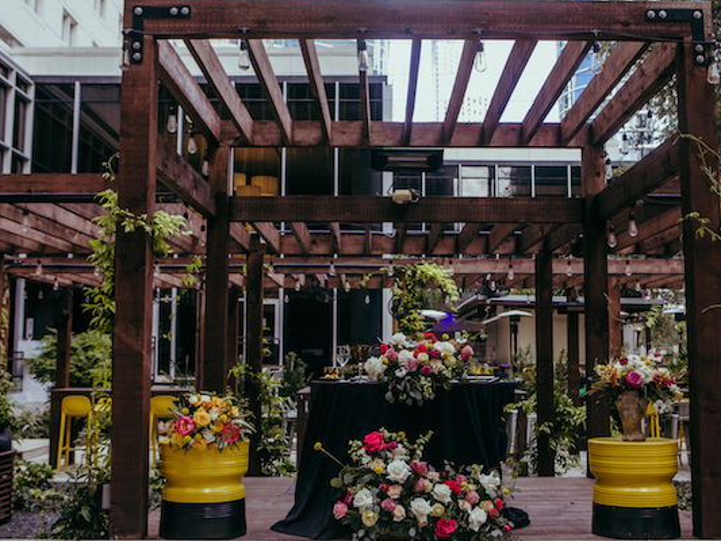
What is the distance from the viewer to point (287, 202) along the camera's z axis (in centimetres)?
648

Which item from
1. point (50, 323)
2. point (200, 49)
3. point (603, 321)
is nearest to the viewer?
point (200, 49)

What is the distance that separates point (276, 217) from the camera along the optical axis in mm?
6449

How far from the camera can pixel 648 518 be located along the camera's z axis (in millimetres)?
4221

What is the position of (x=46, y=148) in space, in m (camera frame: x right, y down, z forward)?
(-6.45, -2.52, 15.20)

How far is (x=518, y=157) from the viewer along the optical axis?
1630cm

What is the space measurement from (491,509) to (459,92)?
113 inches

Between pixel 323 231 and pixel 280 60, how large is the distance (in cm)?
368

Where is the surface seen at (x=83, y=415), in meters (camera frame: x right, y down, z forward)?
(-3.38, 1.77, 9.01)

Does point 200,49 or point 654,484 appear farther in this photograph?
point 200,49

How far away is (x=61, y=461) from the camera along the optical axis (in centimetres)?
964

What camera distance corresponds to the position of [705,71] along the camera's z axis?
4.38 metres

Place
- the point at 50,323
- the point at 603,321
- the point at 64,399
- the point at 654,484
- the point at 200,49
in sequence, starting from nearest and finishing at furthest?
the point at 654,484, the point at 200,49, the point at 603,321, the point at 64,399, the point at 50,323

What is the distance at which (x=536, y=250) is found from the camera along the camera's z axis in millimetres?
8512

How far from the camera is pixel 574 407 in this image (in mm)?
7747

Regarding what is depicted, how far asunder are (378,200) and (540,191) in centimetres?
1037

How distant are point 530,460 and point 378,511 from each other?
3.87 meters

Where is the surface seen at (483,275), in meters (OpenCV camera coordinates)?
(1.99, 0.08, 11.67)

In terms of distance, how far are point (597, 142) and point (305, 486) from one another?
4.00 meters

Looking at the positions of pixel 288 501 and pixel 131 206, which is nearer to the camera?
pixel 131 206

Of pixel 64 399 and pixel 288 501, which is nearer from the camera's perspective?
pixel 288 501

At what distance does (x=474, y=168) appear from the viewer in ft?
52.1

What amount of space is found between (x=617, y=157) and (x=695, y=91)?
73.4 feet
